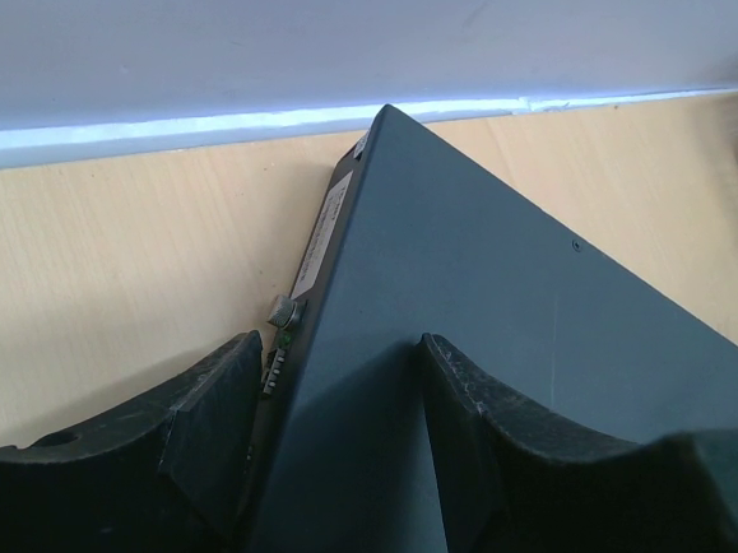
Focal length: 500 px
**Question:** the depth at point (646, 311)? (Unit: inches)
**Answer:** The camera is 9.0 inches from point (646, 311).

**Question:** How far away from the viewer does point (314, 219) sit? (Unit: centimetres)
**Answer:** Point (314, 219) sits about 19.6 centimetres away.

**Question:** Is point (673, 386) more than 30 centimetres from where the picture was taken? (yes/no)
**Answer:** No.

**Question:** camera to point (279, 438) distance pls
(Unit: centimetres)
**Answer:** Estimated at 12.4 centimetres.

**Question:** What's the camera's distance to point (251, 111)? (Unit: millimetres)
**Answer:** Its depth is about 196 millimetres.

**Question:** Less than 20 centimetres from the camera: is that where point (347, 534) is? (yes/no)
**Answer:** Yes.

